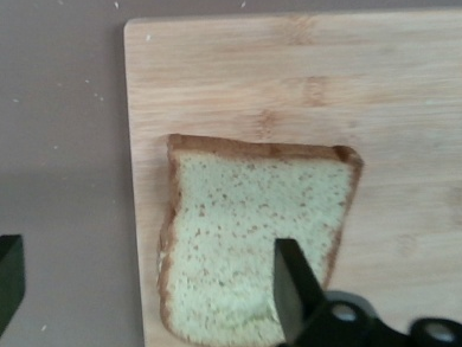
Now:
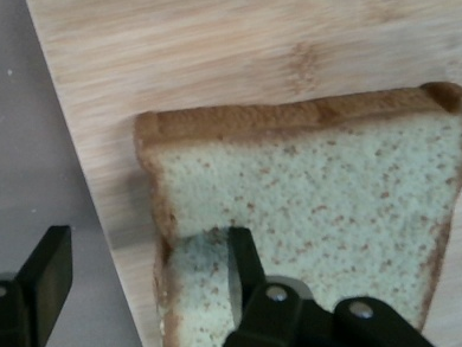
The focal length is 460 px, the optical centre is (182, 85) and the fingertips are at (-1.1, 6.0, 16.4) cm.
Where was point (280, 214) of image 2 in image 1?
[240, 205]
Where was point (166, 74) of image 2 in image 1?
[190, 114]
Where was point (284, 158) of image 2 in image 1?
[247, 170]
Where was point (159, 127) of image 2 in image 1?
[182, 141]
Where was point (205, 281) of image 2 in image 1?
[191, 239]
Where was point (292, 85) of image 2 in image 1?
[258, 133]
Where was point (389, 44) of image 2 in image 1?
[315, 119]
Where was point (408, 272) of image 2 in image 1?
[314, 261]
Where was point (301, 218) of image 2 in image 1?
[252, 210]
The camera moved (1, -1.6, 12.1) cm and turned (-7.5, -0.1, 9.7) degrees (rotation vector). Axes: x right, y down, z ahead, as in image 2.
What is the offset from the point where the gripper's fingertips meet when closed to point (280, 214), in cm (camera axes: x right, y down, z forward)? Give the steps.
In image 1: (240, 205)
Lens distortion: small
Without the rotation = (240, 205) rotated by (7.5, 0.1, -9.7) degrees = (253, 132)
Parallax in y = 132 − 214 = -82 px
Pixels from centre = 132 − 85 = 47 px
Depth = (focal length × move down − pixels from centre × move ahead) / parallax = (460 × (-1.6) − 47 × 12.1) / (-82) = (-736 − 568.7) / (-82) = -1304.7 / (-82) = 15.9 cm
Right of the camera = (x − centre x) × depth / focal length = (280 − 182) × 15.9 / 460 = 3.4 cm
Down from the camera = (y − centre y) × depth / focal length = (214 − 85) × 15.9 / 460 = 4.5 cm
Offset = (right, down, depth) − fingertips = (3.4, 4.5, 15.9) − (-1.1, 6.0, 16.4) = (4.5, -1.5, -0.5) cm
Between the fingers? maybe
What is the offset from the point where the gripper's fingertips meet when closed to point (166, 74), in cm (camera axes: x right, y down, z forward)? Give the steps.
In image 1: (190, 114)
Lens distortion: small
Without the rotation = (190, 114) rotated by (7.5, 0.1, -9.7) degrees = (190, 52)
Parallax in x = 190 − 166 = 24 px
Pixels from centre = 190 − 182 = 8 px
Depth = (focal length × move right − pixels from centre × move ahead) / parallax = (460 × 1 − 8 × 12.1) / 24 = (460 − 96.8) / 24 = 363.2 / 24 = 15.1 cm
Right of the camera = (x − centre x) × depth / focal length = (166 − 182) × 15.1 / 460 = -0.5 cm
Down from the camera = (y − centre y) × depth / focal length = (74 − 85) × 15.1 / 460 = -0.4 cm
Offset = (right, down, depth) − fingertips = (-0.5, -0.4, 15.1) − (-1.1, 6.0, 16.4) = (0.6, -6.4, -1.3) cm
Between the fingers? no
